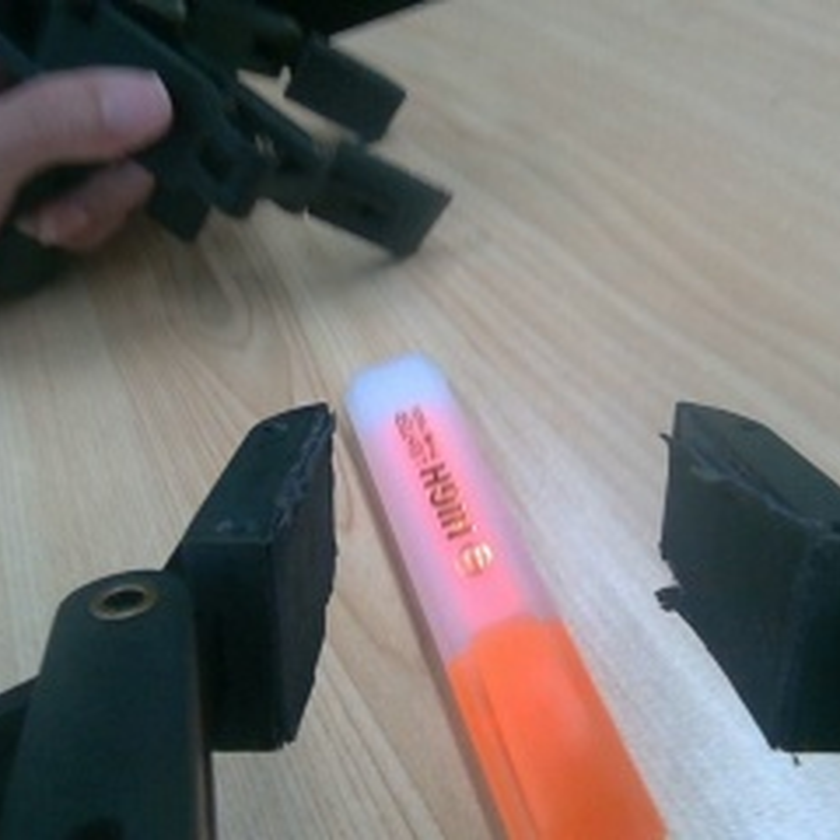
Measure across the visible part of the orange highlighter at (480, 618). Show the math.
Actual span ≈ 2.3 cm
Endpoints: (435, 641), (542, 589)
Apparent span = √((542 − 435)² + (641 − 589)²) = 119 px
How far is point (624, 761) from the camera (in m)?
0.126
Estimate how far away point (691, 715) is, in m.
0.139
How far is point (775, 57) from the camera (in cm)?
29.5
